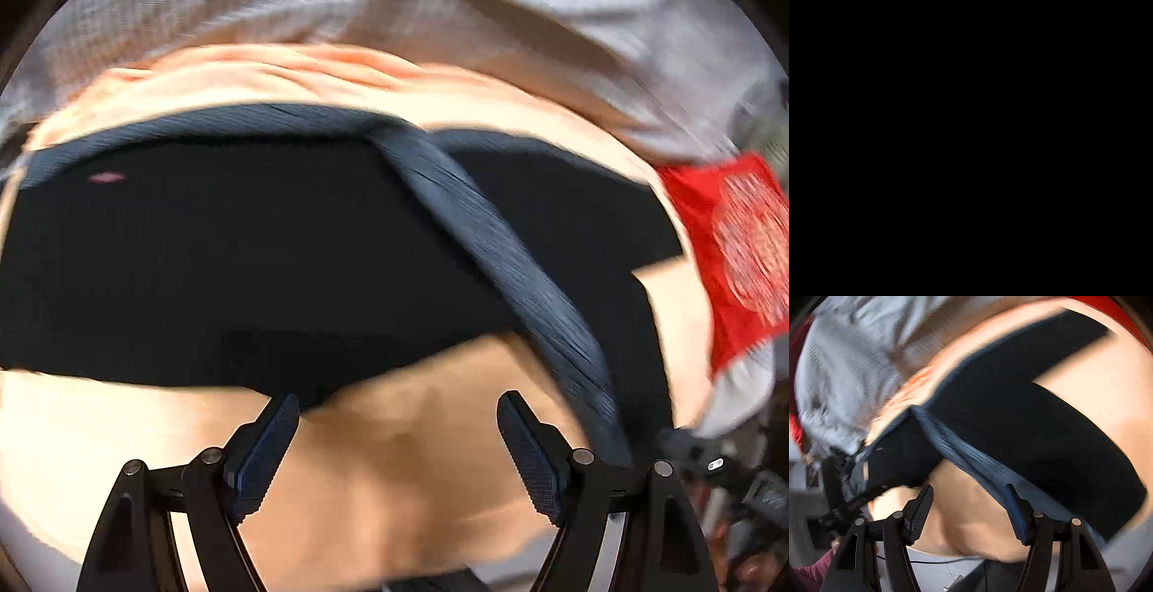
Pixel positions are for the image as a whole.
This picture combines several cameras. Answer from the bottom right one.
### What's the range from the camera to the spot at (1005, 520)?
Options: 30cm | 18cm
18cm

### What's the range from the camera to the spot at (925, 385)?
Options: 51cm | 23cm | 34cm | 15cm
34cm

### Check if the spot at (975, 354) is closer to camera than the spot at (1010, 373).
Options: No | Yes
No

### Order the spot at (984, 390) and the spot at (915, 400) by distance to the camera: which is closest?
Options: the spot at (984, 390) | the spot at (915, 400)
the spot at (984, 390)

